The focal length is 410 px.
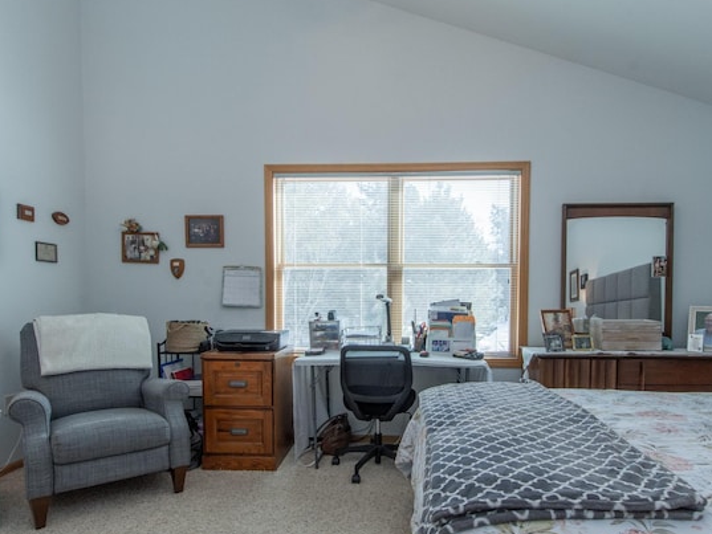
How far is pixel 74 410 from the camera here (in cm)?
263

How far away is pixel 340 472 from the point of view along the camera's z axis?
2734mm

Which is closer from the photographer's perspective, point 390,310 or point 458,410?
point 458,410

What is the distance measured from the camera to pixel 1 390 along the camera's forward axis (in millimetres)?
2842

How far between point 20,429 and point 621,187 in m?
4.67

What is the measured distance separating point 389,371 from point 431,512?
5.10 feet

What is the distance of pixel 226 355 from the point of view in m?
2.87

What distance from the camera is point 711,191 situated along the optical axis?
2.95 metres

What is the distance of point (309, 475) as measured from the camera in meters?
2.73

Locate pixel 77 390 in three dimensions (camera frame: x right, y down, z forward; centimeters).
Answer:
(-172, 76, 265)

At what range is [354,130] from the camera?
10.7ft

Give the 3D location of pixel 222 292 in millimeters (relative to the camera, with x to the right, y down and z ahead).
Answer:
(-1079, 204, 3388)

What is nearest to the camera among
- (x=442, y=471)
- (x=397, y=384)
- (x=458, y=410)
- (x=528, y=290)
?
(x=442, y=471)

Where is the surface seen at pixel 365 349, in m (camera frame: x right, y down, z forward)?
(0.07, 0.54, 2.67)

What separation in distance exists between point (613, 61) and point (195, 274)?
358cm

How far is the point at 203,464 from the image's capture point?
2.85 m

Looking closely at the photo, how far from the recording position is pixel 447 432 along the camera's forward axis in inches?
59.7

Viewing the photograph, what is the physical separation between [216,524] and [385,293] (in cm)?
187

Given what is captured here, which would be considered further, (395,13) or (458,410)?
(395,13)

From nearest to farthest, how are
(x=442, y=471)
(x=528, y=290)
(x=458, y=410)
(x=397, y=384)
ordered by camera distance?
(x=442, y=471) < (x=458, y=410) < (x=397, y=384) < (x=528, y=290)

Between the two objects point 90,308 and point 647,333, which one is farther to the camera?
point 90,308

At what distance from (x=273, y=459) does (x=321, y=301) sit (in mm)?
1204

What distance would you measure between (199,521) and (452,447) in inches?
63.8
